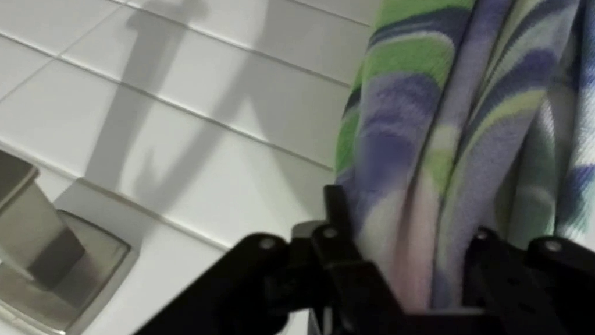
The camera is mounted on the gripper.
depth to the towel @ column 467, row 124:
5.8 in.
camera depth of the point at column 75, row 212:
9.3 in.
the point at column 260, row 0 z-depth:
14.4 in.
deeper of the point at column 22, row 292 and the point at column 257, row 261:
The point at column 22, row 292.
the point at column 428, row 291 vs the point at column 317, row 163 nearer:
The point at column 428, row 291.
